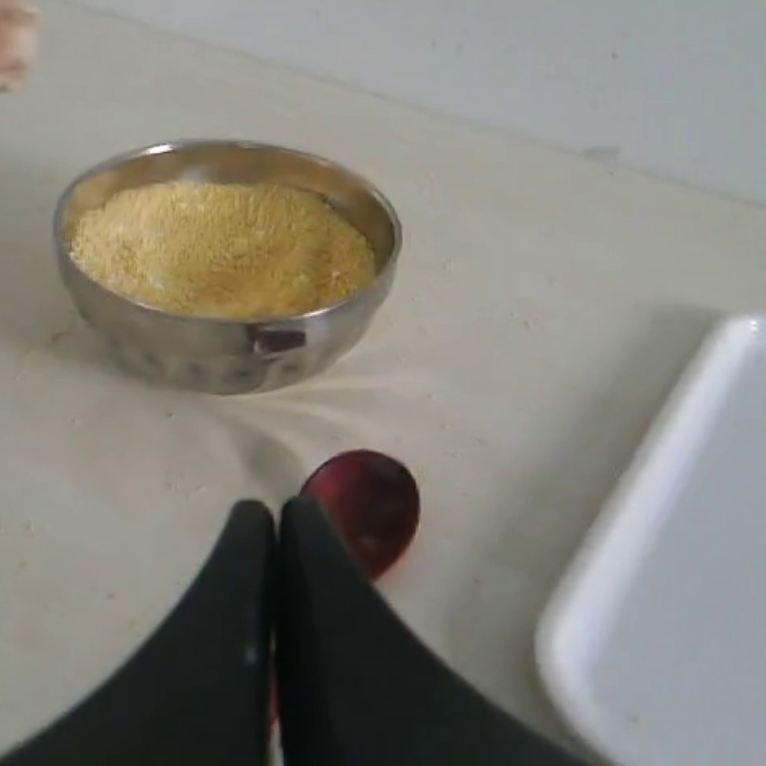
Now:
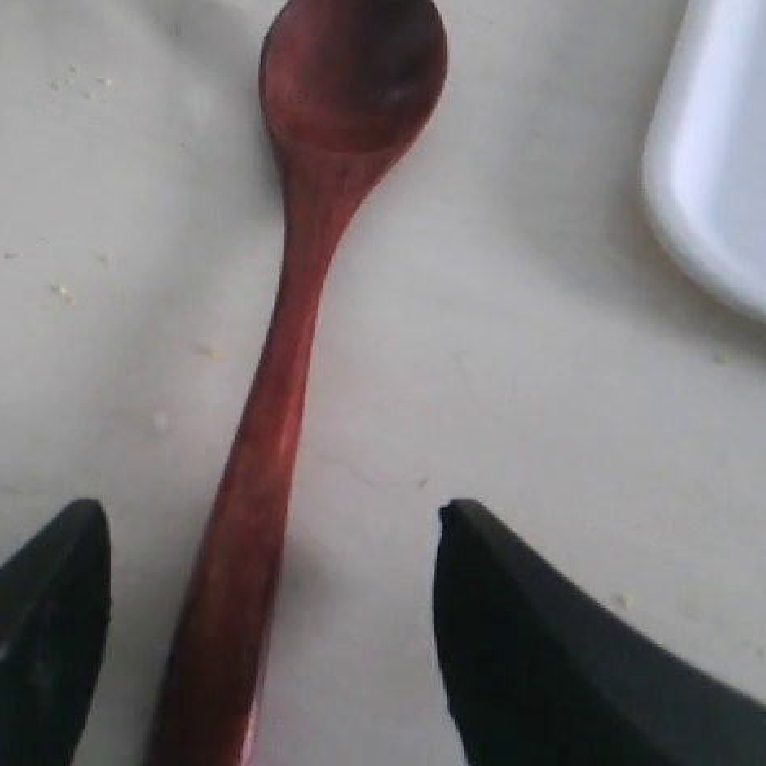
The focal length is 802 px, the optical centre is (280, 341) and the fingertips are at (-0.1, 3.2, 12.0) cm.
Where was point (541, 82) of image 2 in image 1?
[489, 545]
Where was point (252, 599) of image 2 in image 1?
out of view
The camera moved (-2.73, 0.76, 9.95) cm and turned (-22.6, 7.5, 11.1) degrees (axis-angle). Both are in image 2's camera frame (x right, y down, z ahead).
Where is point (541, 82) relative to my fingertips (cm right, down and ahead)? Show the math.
Same point in image 1: (489, 545)
Lens distortion: small
Without the rotation = (489, 545) rotated by (22.6, -7.5, -11.1) degrees = (381, 192)
Shift in x = 381 - 541 = -160 px
Pixels from centre = 381 - 280 = 101 px
Depth = (focal length × move right - pixels from centre × move ahead) / shift = (802 × (-2.73) - 101 × 9.95) / (-160) = (-2189.46 - 1004.95) / (-160) = -3194.41 / (-160) = 20.0 cm
Right of the camera = (x - centre x) × depth / focal length = (541 - 280) × 20.0 / 802 = 6.5 cm
Down from the camera = (y - centre y) × depth / focal length = (82 - 341) × 20.0 / 802 = -6.5 cm
Offset = (right, down, depth) - fingertips = (6.5, -6.5, 20.0) - (-0.1, 3.2, 12.0) = (6.6, -9.7, 8.0) cm
If I closed now, would that point be between the fingertips? no
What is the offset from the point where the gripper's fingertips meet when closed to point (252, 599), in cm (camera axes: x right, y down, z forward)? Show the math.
Same point in image 1: out of view, so can't triangulate
Depth ≈ 13.4 cm
Right of the camera = (x - centre x) × depth / focal length = (252 - 280) × 13.4 / 802 = -0.5 cm
Down from the camera = (y - centre y) × depth / focal length = (599 - 341) × 13.4 / 802 = 4.3 cm
Offset = (right, down, depth) - fingertips = (-0.5, 4.3, 13.4) - (-0.1, 3.2, 12.0) = (-0.4, 1.1, 1.4) cm
If I closed now, would that point be between the fingertips? maybe
